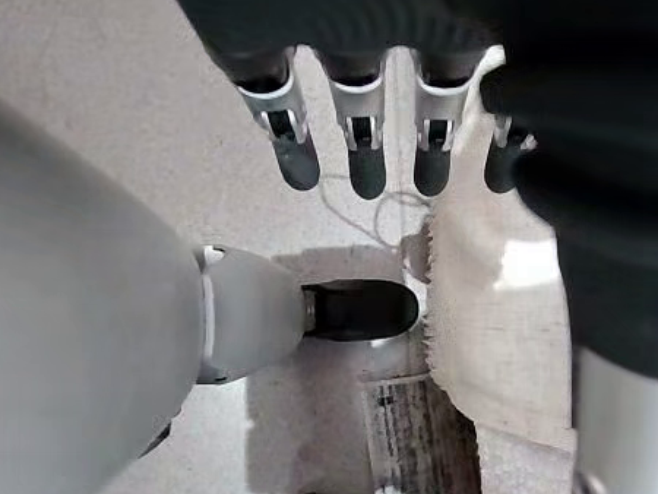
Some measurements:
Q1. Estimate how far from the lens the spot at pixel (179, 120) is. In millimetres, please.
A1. The depth is 612 millimetres.

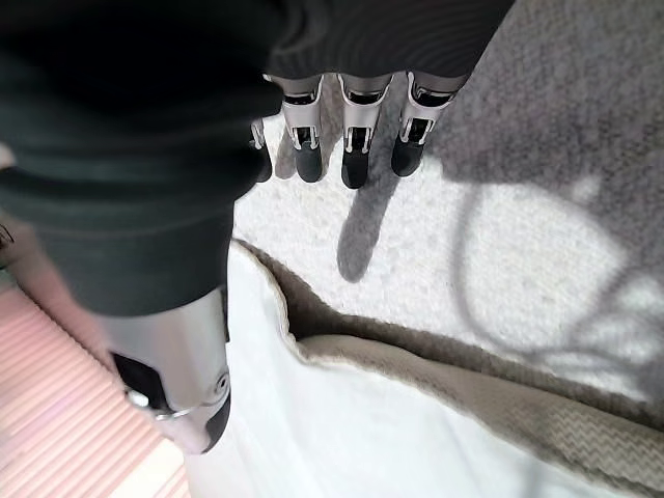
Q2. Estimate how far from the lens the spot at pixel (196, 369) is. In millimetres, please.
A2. The depth is 75 millimetres.

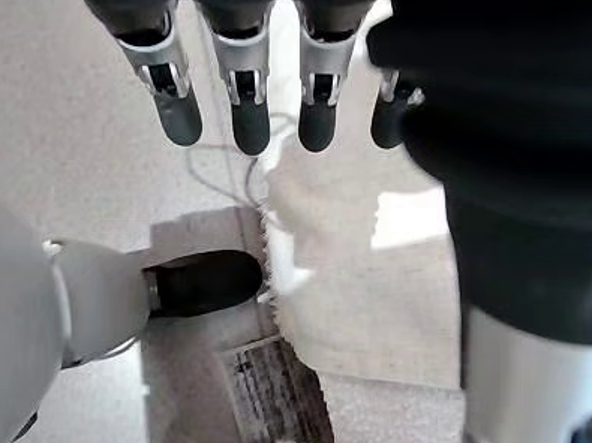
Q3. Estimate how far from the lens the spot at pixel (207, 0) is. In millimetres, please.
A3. The depth is 82 millimetres.

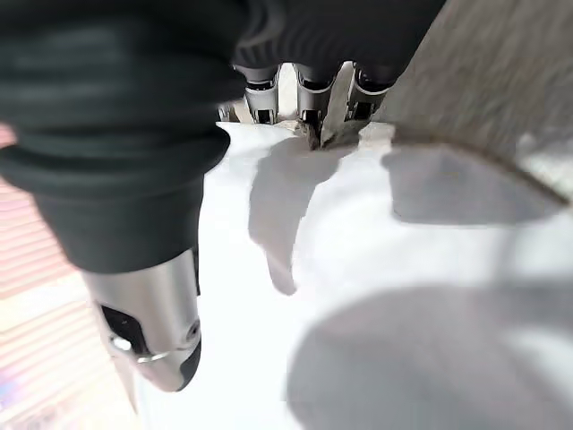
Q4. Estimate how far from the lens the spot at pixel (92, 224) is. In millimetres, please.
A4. The depth is 52 millimetres.

